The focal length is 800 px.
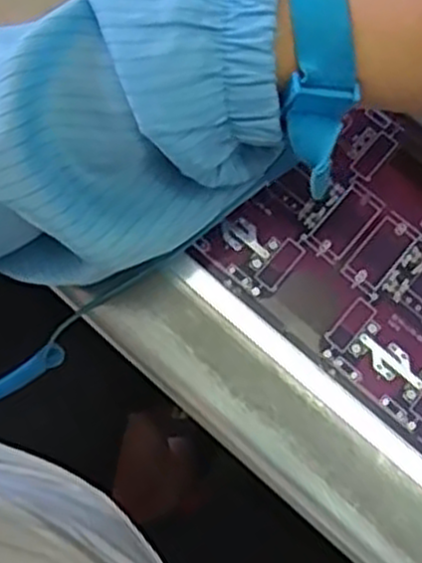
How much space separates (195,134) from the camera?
0.883 feet

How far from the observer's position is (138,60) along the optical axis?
0.252m

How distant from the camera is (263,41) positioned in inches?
10.01

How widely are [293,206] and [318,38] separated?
107 millimetres

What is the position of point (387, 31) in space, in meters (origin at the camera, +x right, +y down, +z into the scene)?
(0.058, -0.082, 0.253)

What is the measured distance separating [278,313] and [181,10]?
0.143 meters

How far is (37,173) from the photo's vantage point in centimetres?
26.4

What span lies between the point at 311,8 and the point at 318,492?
185 mm

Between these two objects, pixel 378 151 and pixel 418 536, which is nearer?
pixel 418 536

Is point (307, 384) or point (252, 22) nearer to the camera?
point (252, 22)

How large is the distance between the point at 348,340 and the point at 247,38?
5.70 inches

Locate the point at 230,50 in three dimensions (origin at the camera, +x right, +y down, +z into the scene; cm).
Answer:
(0.6, -7.5, 25.5)

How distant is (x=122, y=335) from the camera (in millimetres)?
337

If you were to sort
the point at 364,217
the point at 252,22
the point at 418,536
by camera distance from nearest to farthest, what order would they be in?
the point at 252,22
the point at 418,536
the point at 364,217

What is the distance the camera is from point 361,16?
0.256 metres

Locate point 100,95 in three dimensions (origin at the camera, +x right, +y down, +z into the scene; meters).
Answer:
(-0.037, -0.063, 0.268)

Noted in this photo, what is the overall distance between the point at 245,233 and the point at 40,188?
114 millimetres

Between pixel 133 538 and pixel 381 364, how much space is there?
22.0 centimetres

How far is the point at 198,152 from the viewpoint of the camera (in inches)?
10.88

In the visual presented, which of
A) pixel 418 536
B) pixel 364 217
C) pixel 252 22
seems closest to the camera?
pixel 252 22

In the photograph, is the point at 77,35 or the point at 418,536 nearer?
the point at 77,35

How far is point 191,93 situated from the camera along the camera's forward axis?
0.845ft

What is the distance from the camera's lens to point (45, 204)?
26.8 cm
